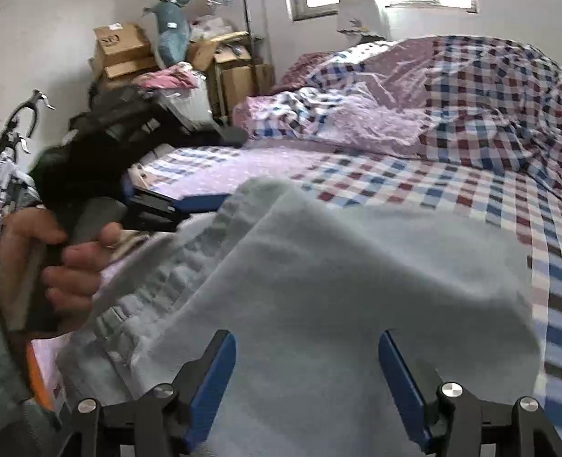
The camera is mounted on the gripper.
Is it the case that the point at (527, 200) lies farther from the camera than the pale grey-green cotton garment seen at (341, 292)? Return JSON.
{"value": true}
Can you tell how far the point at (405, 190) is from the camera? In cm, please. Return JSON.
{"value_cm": 41.5}
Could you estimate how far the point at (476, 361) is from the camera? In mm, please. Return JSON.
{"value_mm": 97}
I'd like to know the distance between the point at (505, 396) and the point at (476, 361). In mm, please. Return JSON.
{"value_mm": 25}
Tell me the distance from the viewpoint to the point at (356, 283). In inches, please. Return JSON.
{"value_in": 5.2}
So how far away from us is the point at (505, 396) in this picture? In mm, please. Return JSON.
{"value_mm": 81}
